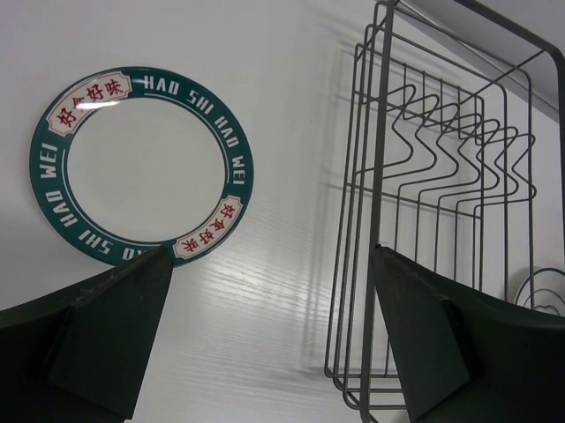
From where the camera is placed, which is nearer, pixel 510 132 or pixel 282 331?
pixel 282 331

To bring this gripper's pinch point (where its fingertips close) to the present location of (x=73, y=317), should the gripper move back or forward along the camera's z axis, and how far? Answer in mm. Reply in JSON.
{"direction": "back", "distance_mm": 68}

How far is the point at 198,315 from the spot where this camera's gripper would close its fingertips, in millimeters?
188

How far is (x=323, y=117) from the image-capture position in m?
0.389

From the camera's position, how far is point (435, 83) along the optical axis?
0.467 meters

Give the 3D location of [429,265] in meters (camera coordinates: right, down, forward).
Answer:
(0.175, 0.065, 0.418)

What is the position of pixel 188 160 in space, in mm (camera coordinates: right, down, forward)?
(-90, -48, 322)

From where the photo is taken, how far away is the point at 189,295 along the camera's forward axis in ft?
1.006

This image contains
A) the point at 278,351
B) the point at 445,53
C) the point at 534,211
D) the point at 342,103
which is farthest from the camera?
the point at 534,211

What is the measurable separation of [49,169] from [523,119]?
630 millimetres

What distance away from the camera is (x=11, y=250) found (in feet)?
0.857

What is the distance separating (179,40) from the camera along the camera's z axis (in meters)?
0.336

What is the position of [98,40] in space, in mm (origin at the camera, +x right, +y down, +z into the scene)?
(-168, -153, 307)

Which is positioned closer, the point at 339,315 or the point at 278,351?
the point at 278,351

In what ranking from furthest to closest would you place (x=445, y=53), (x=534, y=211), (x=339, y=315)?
(x=534, y=211)
(x=445, y=53)
(x=339, y=315)

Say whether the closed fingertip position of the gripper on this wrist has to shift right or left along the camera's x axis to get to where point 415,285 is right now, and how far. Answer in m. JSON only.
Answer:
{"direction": "right", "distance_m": 0.046}

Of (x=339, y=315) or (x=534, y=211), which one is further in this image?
(x=534, y=211)

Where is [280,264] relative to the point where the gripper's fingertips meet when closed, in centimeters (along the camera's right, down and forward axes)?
(0.2, 3.4, 19.5)

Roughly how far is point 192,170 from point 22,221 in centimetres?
13.9

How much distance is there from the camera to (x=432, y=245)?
16.70 inches

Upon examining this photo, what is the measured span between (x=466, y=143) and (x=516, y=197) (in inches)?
4.74

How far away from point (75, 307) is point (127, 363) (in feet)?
0.120

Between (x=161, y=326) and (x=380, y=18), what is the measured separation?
44.4 centimetres

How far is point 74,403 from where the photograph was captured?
0.270 ft

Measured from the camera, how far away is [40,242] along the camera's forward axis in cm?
26.9

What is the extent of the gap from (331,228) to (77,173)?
244 mm

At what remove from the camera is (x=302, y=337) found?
34.2 cm
